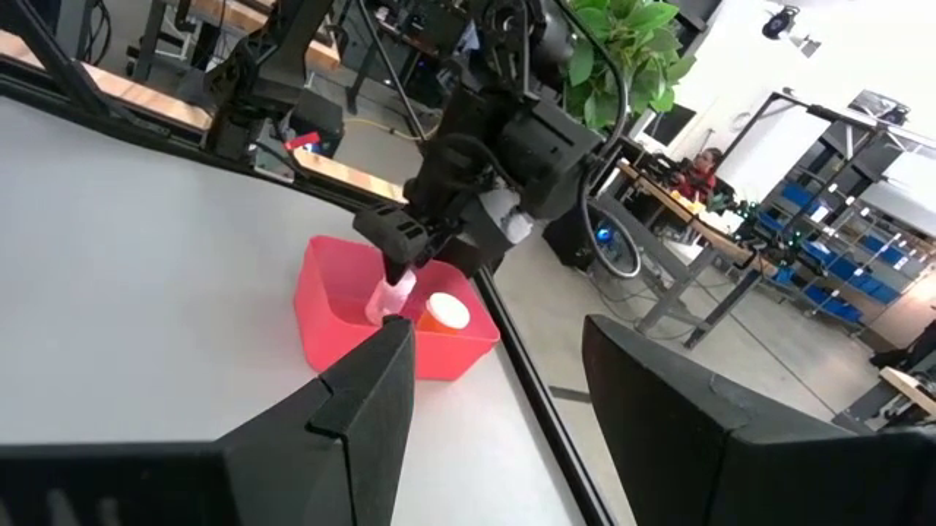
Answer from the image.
(1) Assuming the pink-red bin @ (342,265) stays put, should the plant be carried down or up in the picture to reach it?
Solution: down
(2) Looking from the plant in the image, is the white cap @ (446,309) up or down?
Solution: down
(3) Is the white cap @ (446,309) located left of the jaws in this frame?
Solution: yes
(4) Going from the bottle @ (388,297) to the white cap @ (446,309), what are the camera-frame left/right, up/down and forward/back distances? (Unit: mm) A rough figure will do.
Solution: right: 55mm; down: 12mm; forward: 12mm
(5) In the picture, would the bottle be moved right or left to get to the plant?
Solution: right
